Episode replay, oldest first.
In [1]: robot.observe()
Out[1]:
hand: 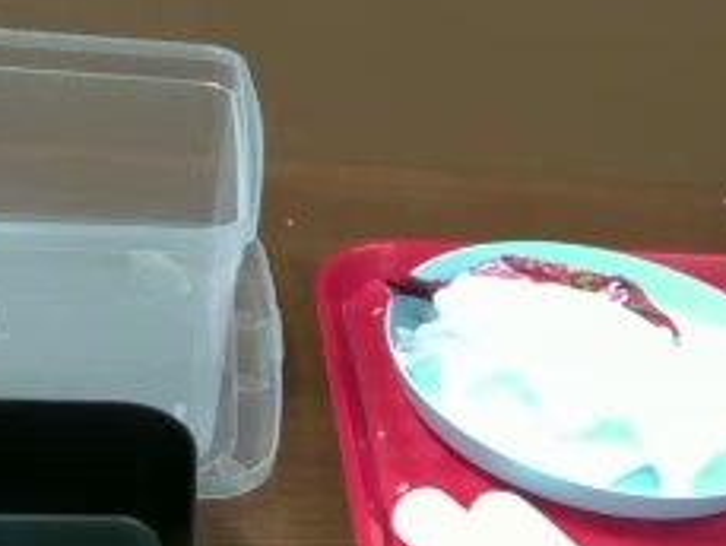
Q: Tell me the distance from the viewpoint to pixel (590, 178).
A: approx. 65.3 cm
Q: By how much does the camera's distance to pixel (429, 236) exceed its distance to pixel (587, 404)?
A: approx. 13.2 cm
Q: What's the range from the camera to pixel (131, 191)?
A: approx. 49.4 cm
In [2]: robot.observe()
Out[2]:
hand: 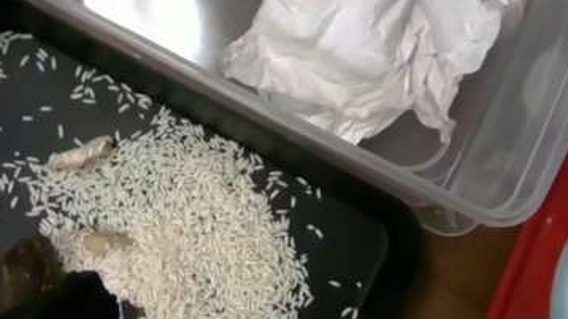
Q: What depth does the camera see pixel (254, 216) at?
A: approx. 29.0 cm
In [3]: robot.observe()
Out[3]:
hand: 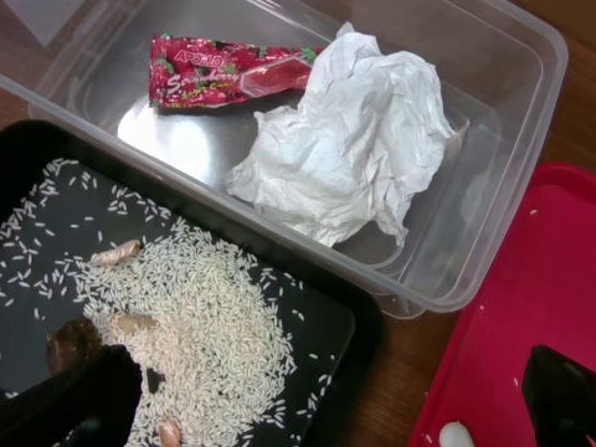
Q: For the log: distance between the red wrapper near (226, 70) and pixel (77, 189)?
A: approx. 13.8 cm
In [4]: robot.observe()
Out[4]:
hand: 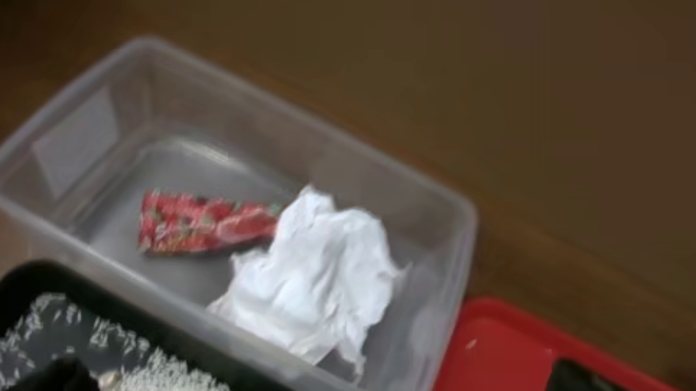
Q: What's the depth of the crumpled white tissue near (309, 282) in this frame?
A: approx. 36.5 cm
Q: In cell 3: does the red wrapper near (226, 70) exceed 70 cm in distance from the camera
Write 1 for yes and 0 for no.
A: 0
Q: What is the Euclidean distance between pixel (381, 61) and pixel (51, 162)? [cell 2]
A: approx. 18.3 cm
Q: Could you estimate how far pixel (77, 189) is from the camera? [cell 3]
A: approx. 29.6 cm
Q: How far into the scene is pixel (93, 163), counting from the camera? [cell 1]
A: approx. 48.4 cm
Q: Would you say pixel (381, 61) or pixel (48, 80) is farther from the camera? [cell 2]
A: pixel (48, 80)
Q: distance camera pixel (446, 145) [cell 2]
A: approx. 28.9 cm
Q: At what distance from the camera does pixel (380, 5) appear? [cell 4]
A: approx. 44.3 cm
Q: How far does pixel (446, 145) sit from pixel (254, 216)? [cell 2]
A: approx. 11.6 cm
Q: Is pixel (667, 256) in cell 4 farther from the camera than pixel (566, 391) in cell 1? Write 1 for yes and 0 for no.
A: 1
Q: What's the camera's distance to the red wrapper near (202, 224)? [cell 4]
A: approx. 40.5 cm
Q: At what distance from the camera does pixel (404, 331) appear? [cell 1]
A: approx. 44.8 cm
